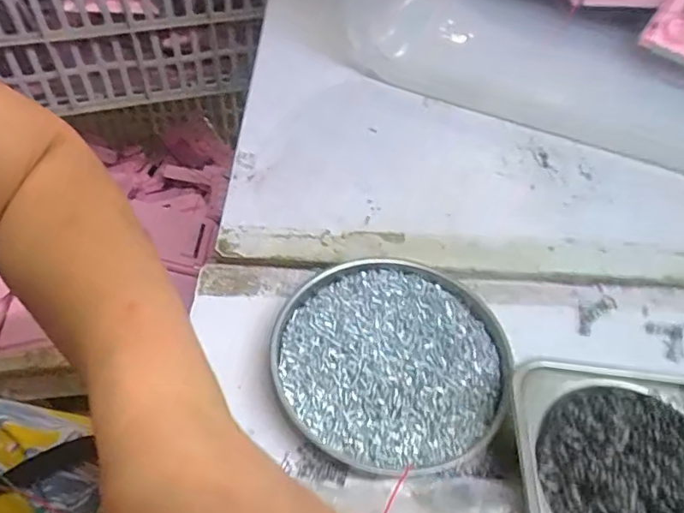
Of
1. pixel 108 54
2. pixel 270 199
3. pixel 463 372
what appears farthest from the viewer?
pixel 108 54

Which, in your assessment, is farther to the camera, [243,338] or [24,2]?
[24,2]

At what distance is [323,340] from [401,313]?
5.5cm

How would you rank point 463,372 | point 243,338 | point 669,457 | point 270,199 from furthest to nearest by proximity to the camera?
1. point 270,199
2. point 243,338
3. point 463,372
4. point 669,457

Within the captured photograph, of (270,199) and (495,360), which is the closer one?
(495,360)

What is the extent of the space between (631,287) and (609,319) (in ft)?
0.114

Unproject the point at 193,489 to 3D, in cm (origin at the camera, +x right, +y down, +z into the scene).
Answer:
(-4.6, 7.2, 16.1)

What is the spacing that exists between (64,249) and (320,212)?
0.596ft

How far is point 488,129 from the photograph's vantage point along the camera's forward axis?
18.75 inches

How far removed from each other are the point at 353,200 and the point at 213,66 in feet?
2.004

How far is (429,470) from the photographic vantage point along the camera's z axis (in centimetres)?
26.2

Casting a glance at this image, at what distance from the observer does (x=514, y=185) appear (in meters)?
0.429

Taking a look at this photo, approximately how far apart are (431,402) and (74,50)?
78.0cm

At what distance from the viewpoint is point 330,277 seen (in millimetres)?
340

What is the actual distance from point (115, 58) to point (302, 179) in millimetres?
583

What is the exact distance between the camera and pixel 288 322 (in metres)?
0.323

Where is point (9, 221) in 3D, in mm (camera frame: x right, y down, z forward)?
(-179, -19, 282)

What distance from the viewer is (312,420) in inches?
11.33

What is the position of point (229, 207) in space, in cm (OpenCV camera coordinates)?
(-8.3, -3.6, 39.0)

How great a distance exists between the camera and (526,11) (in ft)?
1.985

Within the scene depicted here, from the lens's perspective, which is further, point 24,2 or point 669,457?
point 24,2

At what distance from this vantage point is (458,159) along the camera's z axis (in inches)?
17.64

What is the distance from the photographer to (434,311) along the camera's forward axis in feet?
1.107
